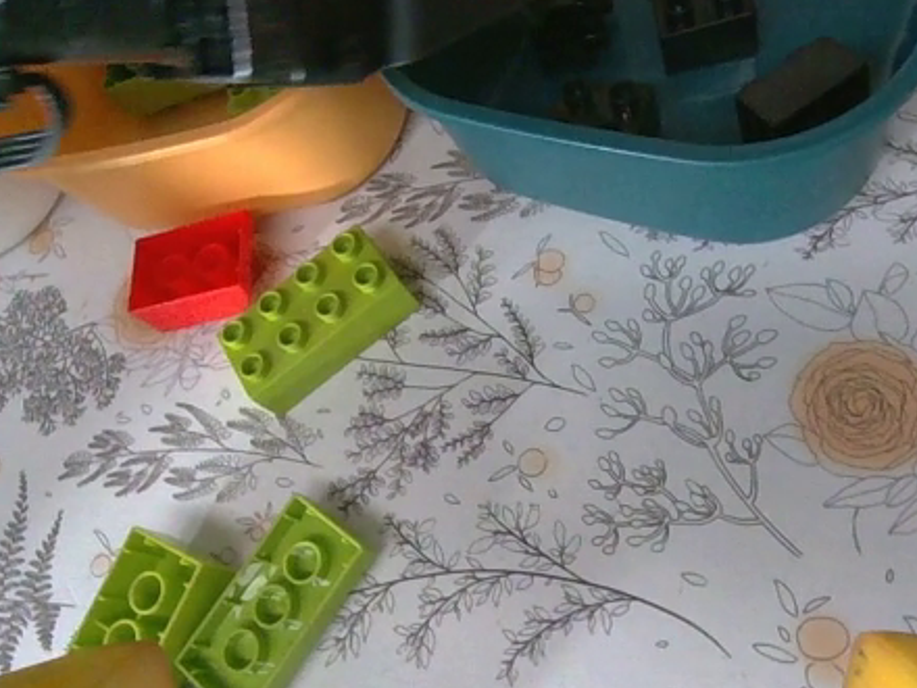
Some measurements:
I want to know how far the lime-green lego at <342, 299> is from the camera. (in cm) Close to 27.1 cm.
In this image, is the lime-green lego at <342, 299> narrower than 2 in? Yes.
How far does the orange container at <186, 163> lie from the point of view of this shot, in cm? It's roughly 26.8 cm from the lens.
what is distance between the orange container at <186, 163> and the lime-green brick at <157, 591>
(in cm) They're about 14.0 cm apart.
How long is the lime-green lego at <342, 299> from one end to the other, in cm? close to 6.2 cm
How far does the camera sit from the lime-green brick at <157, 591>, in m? About 0.262 m from the camera.
